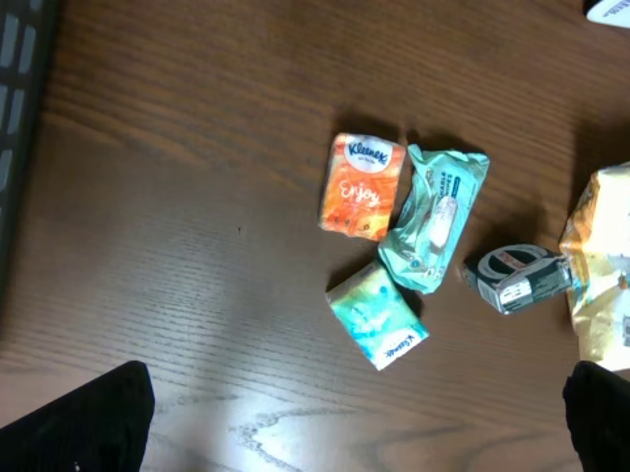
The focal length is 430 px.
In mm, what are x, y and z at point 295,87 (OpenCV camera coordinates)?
(-14, -113, 326)

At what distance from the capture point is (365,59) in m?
0.327

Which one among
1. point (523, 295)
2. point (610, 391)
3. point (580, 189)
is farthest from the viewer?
point (580, 189)

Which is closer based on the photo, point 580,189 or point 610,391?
point 610,391

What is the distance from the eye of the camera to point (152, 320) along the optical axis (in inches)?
13.68

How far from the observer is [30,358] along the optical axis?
34.3 centimetres

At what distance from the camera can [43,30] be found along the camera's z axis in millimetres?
289

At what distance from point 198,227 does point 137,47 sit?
134mm

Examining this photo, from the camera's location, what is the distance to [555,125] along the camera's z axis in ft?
1.150

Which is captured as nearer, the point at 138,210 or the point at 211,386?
the point at 138,210

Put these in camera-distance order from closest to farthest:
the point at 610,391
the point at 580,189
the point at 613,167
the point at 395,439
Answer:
the point at 610,391 → the point at 613,167 → the point at 580,189 → the point at 395,439

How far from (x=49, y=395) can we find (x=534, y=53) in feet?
1.569

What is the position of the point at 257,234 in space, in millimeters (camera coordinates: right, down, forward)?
(-44, -2, 343)

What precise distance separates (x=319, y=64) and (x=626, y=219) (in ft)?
0.915

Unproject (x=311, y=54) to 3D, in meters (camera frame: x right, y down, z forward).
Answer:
(-0.002, -0.137, 0.322)

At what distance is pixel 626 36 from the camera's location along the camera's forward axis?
1.121 ft

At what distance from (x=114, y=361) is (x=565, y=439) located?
432 mm

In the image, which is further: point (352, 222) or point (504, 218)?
point (504, 218)

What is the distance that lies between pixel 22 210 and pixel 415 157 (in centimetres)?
28.9

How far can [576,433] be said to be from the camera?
3.30 inches

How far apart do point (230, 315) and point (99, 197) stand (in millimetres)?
132

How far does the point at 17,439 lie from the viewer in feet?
0.227

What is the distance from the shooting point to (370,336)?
0.335 meters
